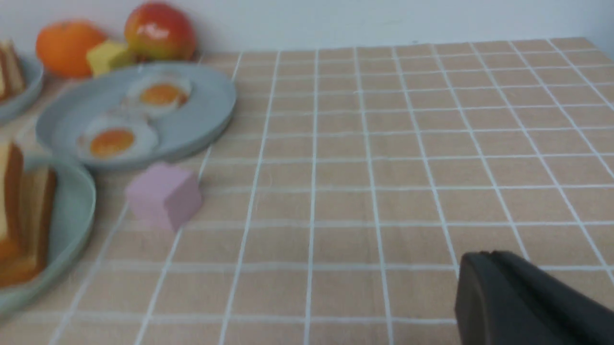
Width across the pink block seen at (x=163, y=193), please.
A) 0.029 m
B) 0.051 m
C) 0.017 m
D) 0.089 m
B)

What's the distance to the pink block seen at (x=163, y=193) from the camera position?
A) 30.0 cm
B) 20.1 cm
A)

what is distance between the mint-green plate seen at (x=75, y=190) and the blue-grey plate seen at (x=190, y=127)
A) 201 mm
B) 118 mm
B)

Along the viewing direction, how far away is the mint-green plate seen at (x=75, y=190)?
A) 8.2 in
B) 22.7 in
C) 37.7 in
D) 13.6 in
D)

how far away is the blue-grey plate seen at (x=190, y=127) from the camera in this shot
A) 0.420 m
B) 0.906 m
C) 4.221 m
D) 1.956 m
A)

